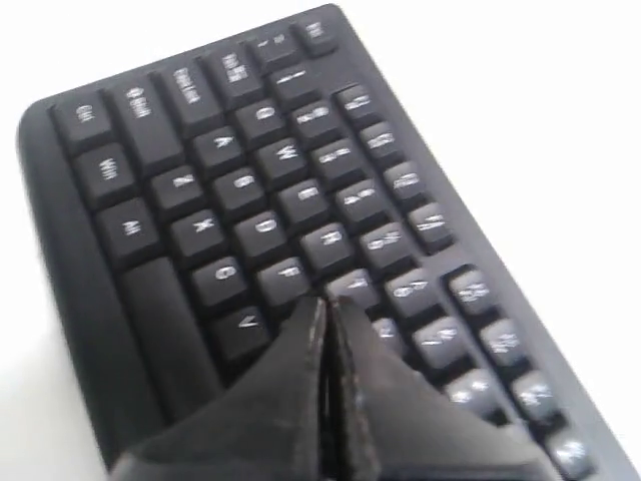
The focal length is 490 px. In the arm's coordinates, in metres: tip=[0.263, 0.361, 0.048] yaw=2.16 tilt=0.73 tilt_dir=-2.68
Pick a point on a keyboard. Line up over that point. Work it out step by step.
Keyboard: pixel (232, 177)
Where the gripper would land: (306, 369)
Error right in the image ≈ -0.028 m
Error up in the image ≈ 0.066 m
Image right, in the arm's axes = (cos(yaw), sin(yaw)) = (cos(2.16), sin(2.16)) = (-0.556, 0.831)
Image up, in the arm's axes = (-sin(yaw), cos(yaw)) = (-0.831, -0.556)
Move = error right × image right + error up × image up = -0.028 × (-0.556, 0.831) + 0.066 × (-0.831, -0.556) = (-0.039, -0.060) m
Target = tip + move = (0.263, 0.361) + (-0.039, -0.060) = (0.224, 0.301) m
Distance to move = √((-0.039)² + (-0.060)²) = 0.072 m
Lined up before the move (within 0.02 m)? 0.072 ≥ 0.02, so no
